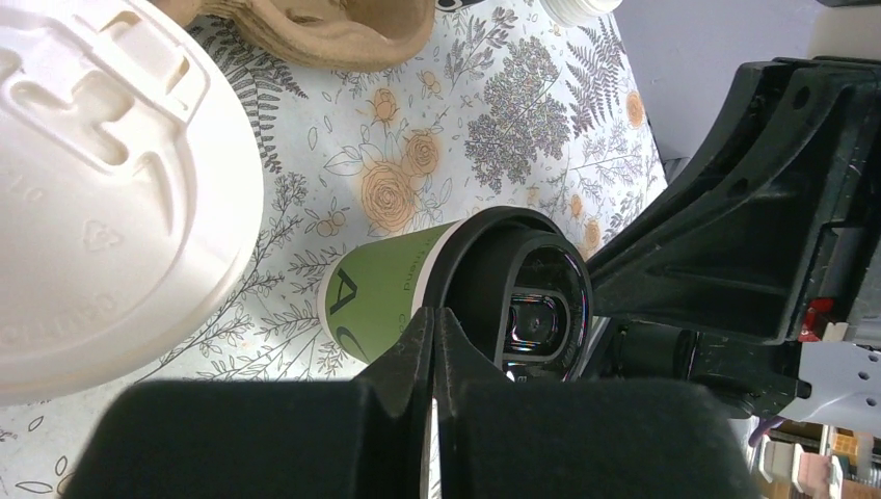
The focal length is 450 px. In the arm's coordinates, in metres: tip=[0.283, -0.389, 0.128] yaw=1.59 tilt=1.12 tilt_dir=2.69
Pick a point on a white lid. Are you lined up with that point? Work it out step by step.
White lid: at (133, 177)
Going straight down, the gripper lands at: (289, 299)
Offset right in the picture: about -0.085 m
Offset up in the picture: about 0.032 m
Picture right, in the arm's axes = (cos(yaw), sin(yaw)) = (cos(1.59), sin(1.59)) = (-0.019, 1.000)
Picture up, in the arm's axes = (-sin(yaw), cos(yaw)) = (-1.000, -0.019)
Move = offset right * picture right + offset up * picture up = -0.085 * (-0.019, 1.000) + 0.032 * (-1.000, -0.019) = (-0.030, -0.086) m
Target = tip + move = (0.283, -0.389) + (-0.030, -0.086) = (0.253, -0.475) m
Distance to move = sqrt((-0.030)^2 + (-0.086)^2) = 0.091 m
Lined up (within 0.02 m)? 0.091 >= 0.02, so no
